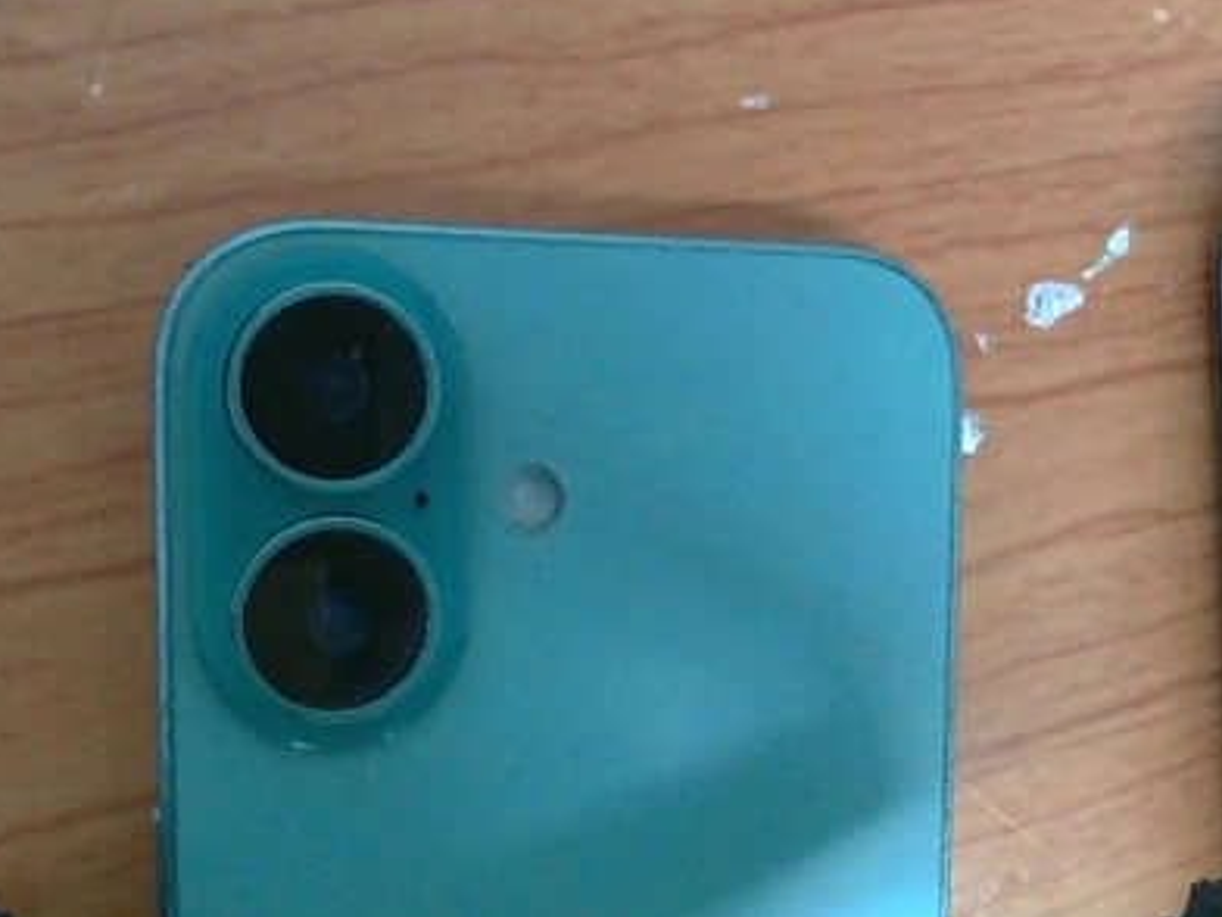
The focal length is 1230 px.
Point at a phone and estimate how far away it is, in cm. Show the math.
Pixel: (556, 531)
Endpoints: (163, 739), (949, 739)
Size in the image = 949 - 163 = 786 px
True size: about 7.0 cm
Depth = focal length * true size / size in the image = 1230 * 7.0 / 786 = 11.0 cm
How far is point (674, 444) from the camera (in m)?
0.104
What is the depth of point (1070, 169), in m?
0.122
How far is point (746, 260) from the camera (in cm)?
10.5
